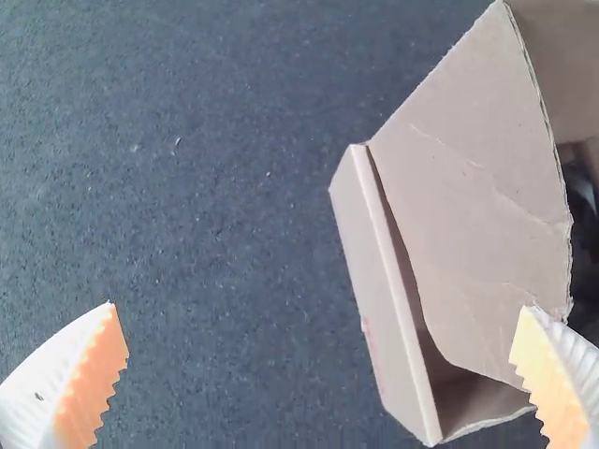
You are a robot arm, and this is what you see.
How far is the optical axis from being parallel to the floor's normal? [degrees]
11°

